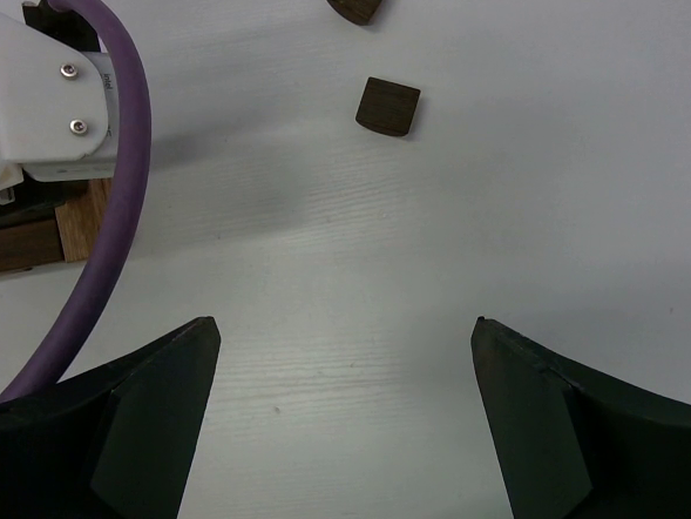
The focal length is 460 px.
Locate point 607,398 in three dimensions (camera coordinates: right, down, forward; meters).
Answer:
(0.046, 0.024, 0.080)

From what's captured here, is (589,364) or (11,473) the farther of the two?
(589,364)

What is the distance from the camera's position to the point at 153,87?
1.087 feet

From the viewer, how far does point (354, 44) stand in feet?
1.03

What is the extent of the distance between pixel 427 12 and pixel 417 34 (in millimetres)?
16

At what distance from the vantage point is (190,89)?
1.076ft

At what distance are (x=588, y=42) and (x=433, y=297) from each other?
0.19 m

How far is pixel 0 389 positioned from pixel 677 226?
49.8 cm

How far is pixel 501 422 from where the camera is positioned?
0.12m

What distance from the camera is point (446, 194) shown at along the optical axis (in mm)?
308

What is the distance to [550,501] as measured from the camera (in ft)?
0.30

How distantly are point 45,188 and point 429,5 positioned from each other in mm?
256

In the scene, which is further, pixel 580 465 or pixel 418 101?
pixel 418 101

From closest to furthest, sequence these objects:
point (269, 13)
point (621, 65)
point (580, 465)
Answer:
point (580, 465)
point (621, 65)
point (269, 13)

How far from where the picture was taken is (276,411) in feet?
1.07

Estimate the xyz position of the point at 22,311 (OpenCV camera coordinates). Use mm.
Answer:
(-248, 40, 349)

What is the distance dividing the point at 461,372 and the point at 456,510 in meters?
0.10

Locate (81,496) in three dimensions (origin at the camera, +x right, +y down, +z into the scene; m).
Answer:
(-0.043, 0.039, 0.074)

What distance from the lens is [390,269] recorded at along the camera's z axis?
31.4 centimetres

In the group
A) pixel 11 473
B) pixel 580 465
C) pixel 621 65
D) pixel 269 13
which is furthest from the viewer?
pixel 269 13

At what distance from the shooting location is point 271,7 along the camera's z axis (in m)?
0.32

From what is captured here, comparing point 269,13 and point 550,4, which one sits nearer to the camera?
point 550,4

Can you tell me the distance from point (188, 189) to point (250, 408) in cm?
16.2
